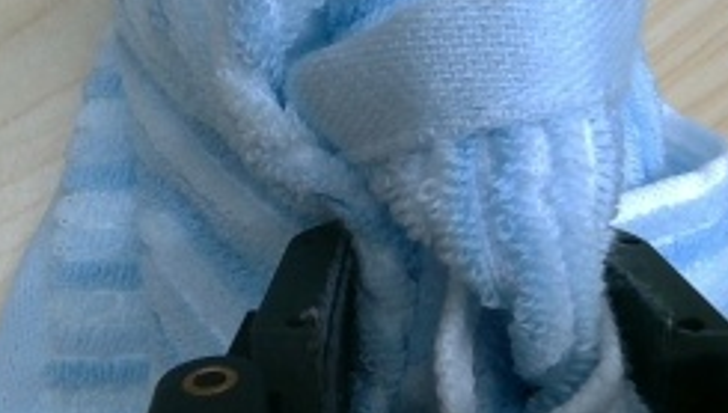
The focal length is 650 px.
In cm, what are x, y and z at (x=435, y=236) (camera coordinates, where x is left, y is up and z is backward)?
(-0.9, -0.4, -7.8)

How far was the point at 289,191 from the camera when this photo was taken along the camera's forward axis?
0.10 m

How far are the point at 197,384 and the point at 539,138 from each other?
0.159 ft

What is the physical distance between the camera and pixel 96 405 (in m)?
0.12

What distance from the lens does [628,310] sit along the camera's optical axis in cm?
7.9

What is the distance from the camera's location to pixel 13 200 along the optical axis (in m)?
0.14

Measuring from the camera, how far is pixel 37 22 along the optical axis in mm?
152

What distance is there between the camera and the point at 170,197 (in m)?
0.12

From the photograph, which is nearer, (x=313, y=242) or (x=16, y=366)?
(x=313, y=242)

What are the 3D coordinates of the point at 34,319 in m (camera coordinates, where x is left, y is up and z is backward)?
(0.061, -0.021, -0.124)

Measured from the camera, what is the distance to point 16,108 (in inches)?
5.76

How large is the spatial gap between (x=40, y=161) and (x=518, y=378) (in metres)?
0.12

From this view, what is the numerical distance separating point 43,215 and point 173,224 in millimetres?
40

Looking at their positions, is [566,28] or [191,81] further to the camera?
[191,81]

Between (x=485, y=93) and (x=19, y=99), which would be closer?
(x=485, y=93)

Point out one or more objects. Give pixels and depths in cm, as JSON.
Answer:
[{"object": "towel", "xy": [444, 102], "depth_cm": 7.7}]

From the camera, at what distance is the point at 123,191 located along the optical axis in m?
0.13

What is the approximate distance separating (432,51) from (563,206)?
2.5 cm
